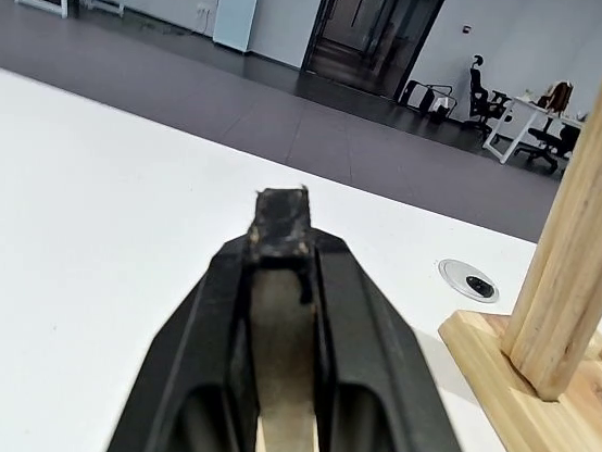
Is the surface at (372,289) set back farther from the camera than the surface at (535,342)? No
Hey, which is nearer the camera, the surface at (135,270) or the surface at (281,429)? The surface at (281,429)
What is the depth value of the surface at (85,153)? 13.5 in
